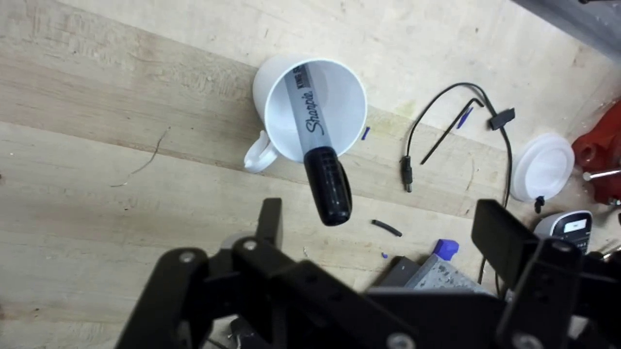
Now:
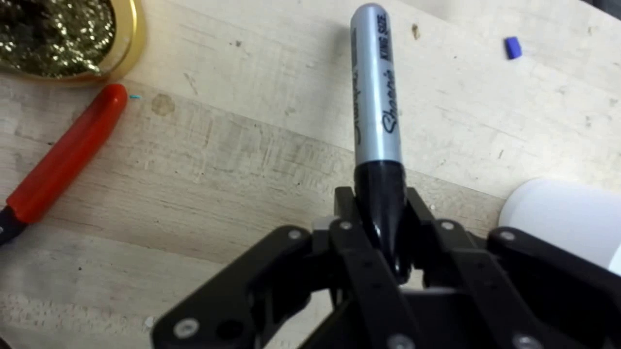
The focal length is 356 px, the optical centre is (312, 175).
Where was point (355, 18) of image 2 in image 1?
out of view
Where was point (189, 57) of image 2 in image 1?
out of view
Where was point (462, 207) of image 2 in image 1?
[237, 80]
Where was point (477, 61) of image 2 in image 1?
out of view
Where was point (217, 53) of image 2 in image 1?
out of view
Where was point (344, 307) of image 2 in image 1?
on the gripper
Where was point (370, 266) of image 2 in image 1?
on the gripper
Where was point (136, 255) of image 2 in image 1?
out of view
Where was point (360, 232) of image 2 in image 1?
on the gripper
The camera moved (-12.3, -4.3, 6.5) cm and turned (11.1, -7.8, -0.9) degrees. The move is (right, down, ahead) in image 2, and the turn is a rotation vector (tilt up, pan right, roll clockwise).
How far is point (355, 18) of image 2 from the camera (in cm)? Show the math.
Same point in image 1: out of view, so can't triangulate
Depth ≈ 18.4 cm
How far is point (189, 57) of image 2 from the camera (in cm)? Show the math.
Same point in image 1: out of view, so can't triangulate
Depth ≈ 19.6 cm
